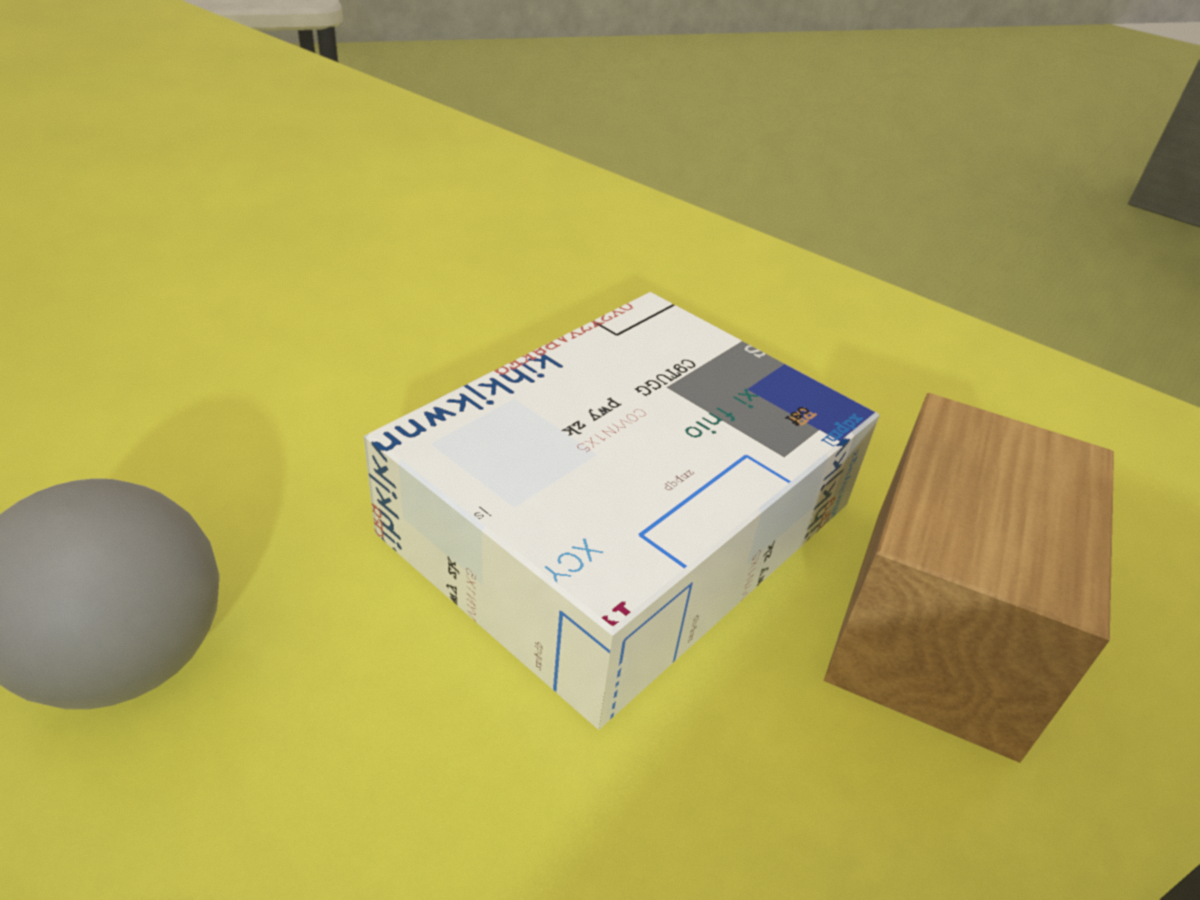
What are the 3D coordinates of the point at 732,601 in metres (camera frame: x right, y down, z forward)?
(0.028, 0.032, 0.188)

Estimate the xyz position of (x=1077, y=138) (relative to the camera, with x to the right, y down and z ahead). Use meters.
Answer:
(1.378, -0.899, 2.559)

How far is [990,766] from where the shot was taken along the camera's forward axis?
0.167 meters

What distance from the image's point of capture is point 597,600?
151 millimetres

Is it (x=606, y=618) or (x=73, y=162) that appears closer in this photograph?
(x=606, y=618)

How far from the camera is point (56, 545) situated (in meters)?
0.139

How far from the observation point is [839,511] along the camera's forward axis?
216 millimetres

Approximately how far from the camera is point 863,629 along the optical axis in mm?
165

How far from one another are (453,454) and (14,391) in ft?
0.430

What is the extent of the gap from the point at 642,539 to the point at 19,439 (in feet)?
0.514

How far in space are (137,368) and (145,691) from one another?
0.378 ft

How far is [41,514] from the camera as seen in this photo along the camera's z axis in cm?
14.3

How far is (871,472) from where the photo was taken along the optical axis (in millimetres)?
230

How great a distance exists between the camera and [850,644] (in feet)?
0.555

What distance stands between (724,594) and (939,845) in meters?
0.058

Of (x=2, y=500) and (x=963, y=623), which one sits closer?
(x=963, y=623)

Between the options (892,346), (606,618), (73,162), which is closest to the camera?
(606,618)
